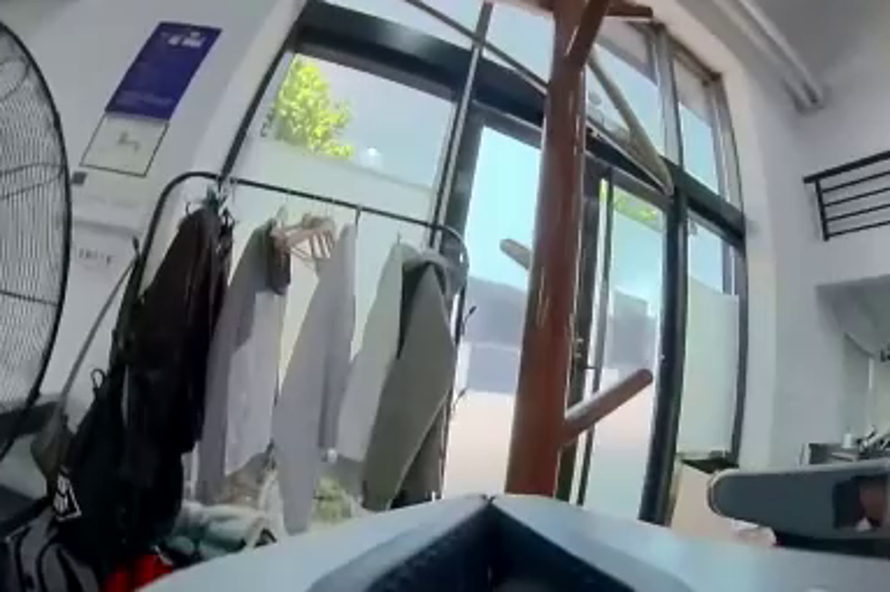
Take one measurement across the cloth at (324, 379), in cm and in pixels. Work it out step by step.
Physical size ≈ 13.5 cm
Endpoints: (287, 374), (345, 383)
Size in pixels = √((345 − 287)² + (383 − 374)²) = 59 px
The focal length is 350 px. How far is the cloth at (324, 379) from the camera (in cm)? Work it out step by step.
Distance = focal length × physical size ÷ size in pixels = 350 × 13.5 ÷ 59 = 80.1 cm
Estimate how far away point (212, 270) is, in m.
0.795
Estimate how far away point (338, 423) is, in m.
0.764
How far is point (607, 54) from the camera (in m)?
2.200
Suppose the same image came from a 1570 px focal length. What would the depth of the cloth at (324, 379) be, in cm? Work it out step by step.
Distance = focal length × physical size ÷ size in pixels = 1570 × 13.5 ÷ 59 = 359.2 cm
